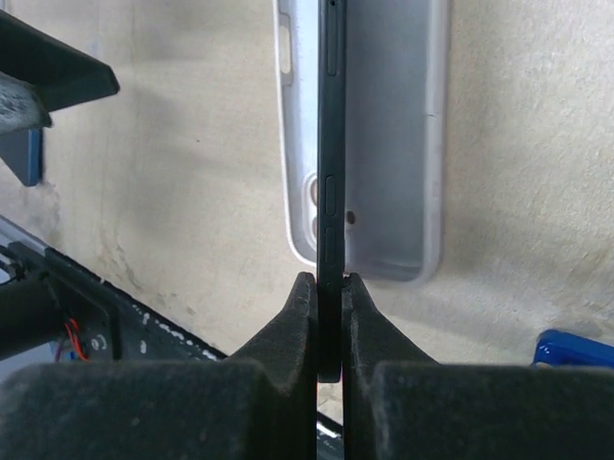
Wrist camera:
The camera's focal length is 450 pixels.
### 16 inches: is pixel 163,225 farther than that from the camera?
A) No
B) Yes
A) No

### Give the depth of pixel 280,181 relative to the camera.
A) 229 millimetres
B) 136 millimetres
A) 229 millimetres

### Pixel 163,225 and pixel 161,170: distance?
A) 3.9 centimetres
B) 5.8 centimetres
A) 3.9 centimetres

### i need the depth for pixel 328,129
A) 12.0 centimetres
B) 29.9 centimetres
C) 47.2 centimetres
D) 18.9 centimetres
A) 12.0 centimetres

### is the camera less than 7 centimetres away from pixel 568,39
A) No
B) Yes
A) No

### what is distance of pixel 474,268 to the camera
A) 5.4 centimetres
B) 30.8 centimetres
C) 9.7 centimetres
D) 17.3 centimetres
D) 17.3 centimetres

